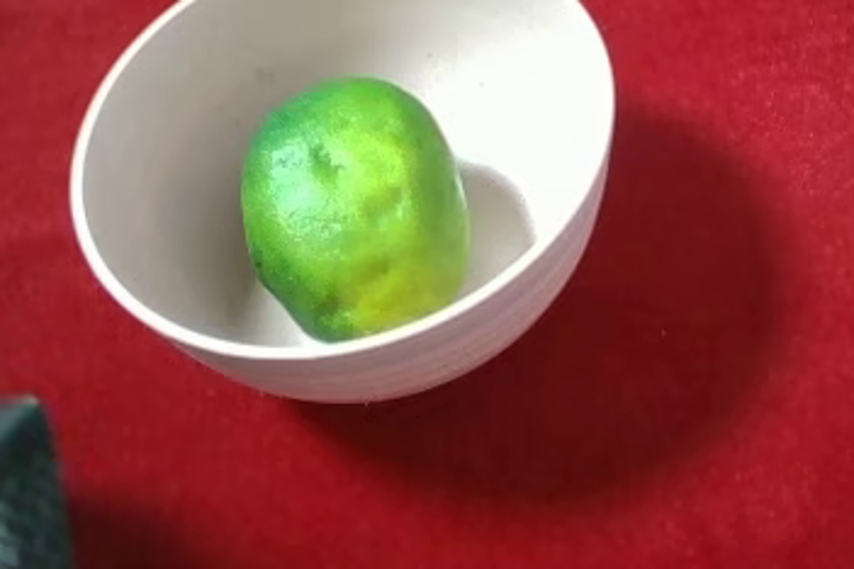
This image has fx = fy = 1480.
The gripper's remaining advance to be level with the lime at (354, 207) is 26 cm.
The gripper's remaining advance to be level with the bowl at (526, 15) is 32 cm.
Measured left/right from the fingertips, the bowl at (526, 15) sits 1 cm left.
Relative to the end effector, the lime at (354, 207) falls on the left.
